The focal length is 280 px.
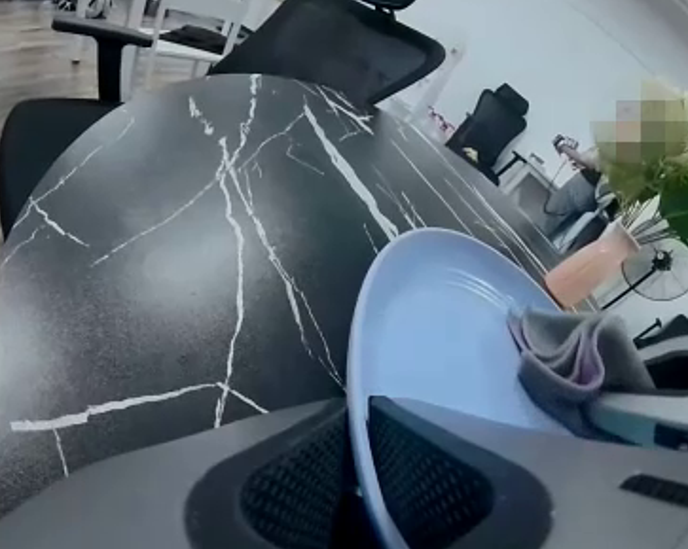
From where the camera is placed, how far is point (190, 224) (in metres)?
0.135

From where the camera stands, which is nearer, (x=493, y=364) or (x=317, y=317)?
(x=317, y=317)

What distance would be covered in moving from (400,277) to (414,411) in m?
0.078

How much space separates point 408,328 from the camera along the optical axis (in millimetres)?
153

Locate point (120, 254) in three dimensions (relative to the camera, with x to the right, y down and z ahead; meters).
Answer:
(-0.097, -0.007, 0.106)

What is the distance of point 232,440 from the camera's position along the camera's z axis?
0.075 metres

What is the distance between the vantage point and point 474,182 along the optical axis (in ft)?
1.642

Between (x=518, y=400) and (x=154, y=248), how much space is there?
222mm

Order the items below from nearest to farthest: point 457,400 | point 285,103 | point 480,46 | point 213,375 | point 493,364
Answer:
point 213,375, point 457,400, point 493,364, point 285,103, point 480,46

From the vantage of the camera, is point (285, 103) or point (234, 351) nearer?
point (234, 351)

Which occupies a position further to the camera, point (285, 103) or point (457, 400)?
point (285, 103)

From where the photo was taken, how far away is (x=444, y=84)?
226.7cm

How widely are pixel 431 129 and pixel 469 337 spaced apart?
268.5 centimetres

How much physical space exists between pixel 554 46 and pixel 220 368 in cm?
314.3

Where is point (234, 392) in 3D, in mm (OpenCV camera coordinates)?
(-41, 44, 99)

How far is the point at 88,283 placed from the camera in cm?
9.2

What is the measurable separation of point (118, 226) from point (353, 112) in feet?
1.250

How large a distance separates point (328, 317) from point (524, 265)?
326 mm

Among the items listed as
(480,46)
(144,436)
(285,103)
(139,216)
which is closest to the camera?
(144,436)

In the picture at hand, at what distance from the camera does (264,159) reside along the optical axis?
0.202m

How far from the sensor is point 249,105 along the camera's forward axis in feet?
0.815

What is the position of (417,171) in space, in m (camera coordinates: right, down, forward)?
(0.099, -0.139, 0.363)

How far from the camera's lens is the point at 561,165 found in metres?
2.057
